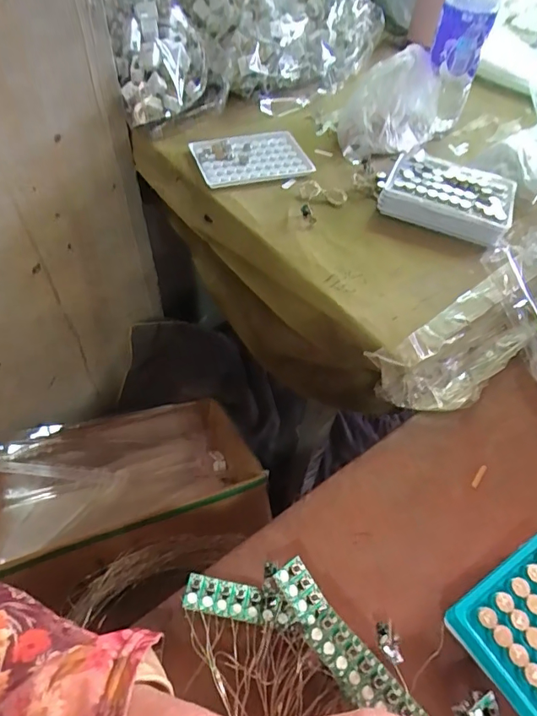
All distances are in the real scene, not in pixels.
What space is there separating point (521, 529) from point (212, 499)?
0.346 meters

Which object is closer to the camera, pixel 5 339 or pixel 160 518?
pixel 160 518

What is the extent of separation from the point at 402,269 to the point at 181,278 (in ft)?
2.824

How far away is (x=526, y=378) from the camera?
0.441 metres

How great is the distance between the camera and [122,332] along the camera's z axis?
80.4 centimetres

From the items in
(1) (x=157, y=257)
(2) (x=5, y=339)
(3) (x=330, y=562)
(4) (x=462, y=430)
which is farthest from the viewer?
(1) (x=157, y=257)

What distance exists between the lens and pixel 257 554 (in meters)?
0.329

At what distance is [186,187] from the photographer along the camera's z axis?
22.01 inches

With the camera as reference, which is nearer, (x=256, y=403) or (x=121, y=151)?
(x=121, y=151)

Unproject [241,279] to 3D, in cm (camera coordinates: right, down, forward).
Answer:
(-3.0, -9.0, 53.9)

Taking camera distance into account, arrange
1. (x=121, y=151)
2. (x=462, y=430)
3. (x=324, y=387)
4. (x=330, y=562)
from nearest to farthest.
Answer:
1. (x=330, y=562)
2. (x=462, y=430)
3. (x=324, y=387)
4. (x=121, y=151)

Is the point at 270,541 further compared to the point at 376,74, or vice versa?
the point at 376,74

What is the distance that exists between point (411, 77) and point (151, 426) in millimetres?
652

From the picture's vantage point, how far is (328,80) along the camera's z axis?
672mm

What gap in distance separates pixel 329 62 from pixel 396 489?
60.6cm

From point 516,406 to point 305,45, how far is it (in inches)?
22.18

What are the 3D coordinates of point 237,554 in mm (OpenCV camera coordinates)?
(-21, 136, 327)

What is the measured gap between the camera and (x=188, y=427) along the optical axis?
83.8 cm

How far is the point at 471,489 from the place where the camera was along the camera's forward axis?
368mm

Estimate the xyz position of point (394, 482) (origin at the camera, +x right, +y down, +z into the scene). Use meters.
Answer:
(0.098, 0.097, 0.368)

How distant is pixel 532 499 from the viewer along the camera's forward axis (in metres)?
0.366

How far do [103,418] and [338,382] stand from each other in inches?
19.04

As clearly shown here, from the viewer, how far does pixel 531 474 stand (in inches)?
15.03
